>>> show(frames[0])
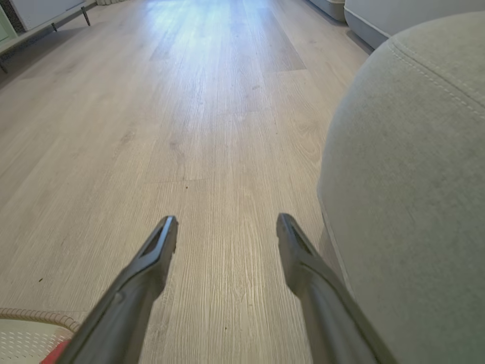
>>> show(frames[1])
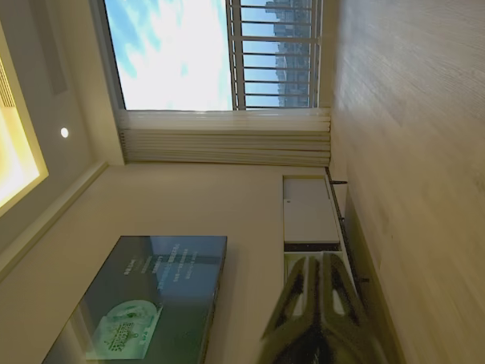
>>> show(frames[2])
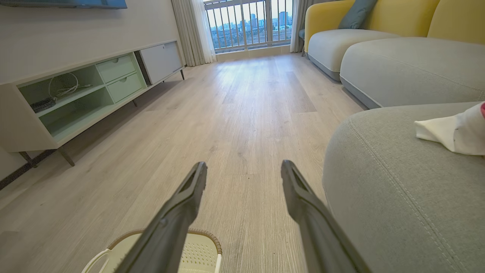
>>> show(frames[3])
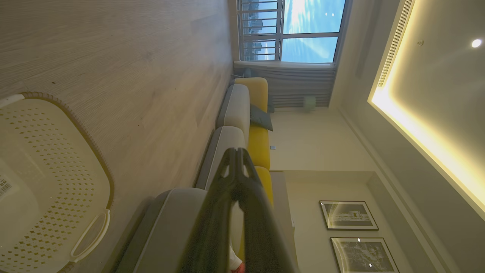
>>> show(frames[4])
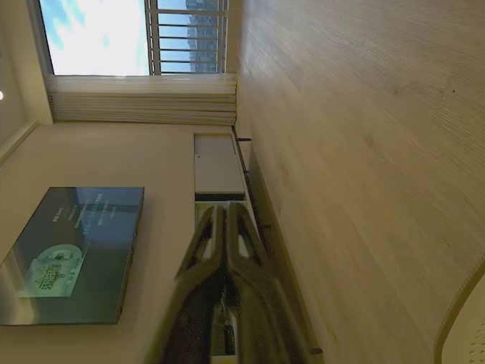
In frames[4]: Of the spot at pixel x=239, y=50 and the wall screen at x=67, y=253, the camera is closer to the wall screen at x=67, y=253.
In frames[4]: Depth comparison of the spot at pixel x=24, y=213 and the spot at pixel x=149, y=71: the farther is the spot at pixel x=149, y=71.
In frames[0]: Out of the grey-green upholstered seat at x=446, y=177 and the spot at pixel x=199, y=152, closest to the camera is the grey-green upholstered seat at x=446, y=177.
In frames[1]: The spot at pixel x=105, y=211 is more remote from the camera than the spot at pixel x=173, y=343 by 59.8 inches.
